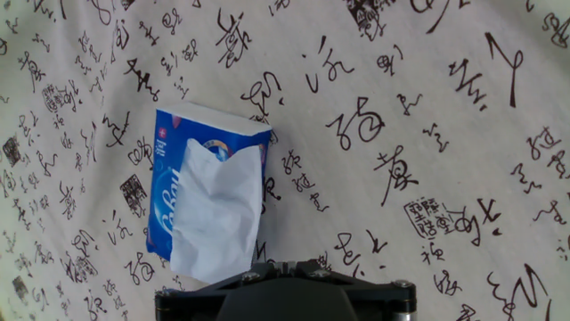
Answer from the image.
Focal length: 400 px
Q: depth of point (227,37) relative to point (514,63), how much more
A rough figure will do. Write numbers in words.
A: eighty-nine millimetres
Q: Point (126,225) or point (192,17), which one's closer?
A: point (192,17)
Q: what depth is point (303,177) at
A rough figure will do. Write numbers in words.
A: three hundred thirty-seven millimetres
